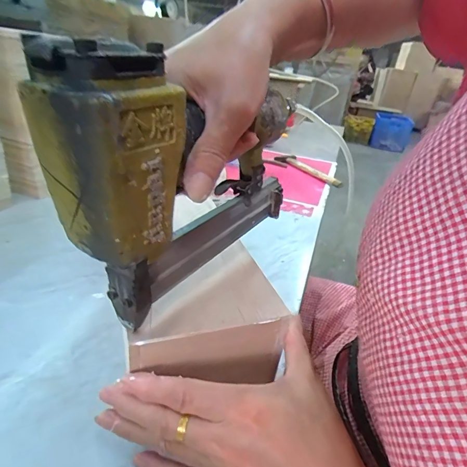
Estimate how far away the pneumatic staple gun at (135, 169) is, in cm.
24.3
